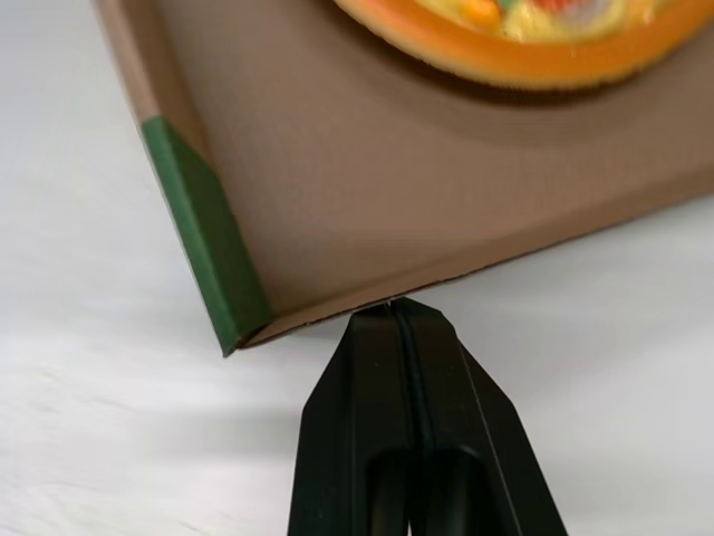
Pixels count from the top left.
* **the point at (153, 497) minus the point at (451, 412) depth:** 7.1 cm
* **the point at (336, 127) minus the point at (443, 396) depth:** 7.1 cm
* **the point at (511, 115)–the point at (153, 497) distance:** 16.4 cm
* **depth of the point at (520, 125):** 14.1 cm
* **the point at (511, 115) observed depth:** 14.1 cm
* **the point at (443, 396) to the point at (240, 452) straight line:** 9.4 cm
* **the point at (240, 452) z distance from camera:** 13.5 cm
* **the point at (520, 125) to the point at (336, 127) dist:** 6.0 cm
